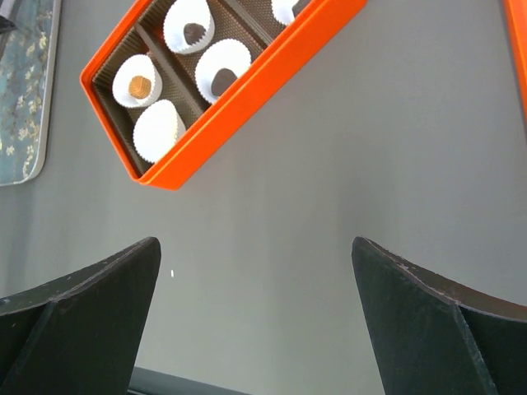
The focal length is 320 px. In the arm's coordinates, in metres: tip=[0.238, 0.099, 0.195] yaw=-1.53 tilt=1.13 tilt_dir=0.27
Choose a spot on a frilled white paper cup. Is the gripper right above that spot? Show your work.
Frilled white paper cup: pixel (196, 16)
Where the gripper would land: (341, 255)
Offset right in the picture ≈ -0.157 m
Offset up in the picture ≈ 0.295 m
Picture right, in the arm's axes = (cos(yaw), sin(yaw)) = (cos(-1.53), sin(-1.53)) = (0.041, -0.999)
Picture up, in the arm's axes = (-sin(yaw), cos(yaw)) = (0.999, 0.041)
Move = offset right × picture right + offset up × picture up = -0.157 × (0.041, -0.999) + 0.295 × (0.999, 0.041) = (0.288, 0.169) m
New position = tip + move = (0.238, 0.099) + (0.288, 0.169) = (0.526, 0.268) m
Length of the move = √(0.288² + 0.169²) = 0.334 m
Lined up (within 0.02 m)? 0.334 ≥ 0.02, so no
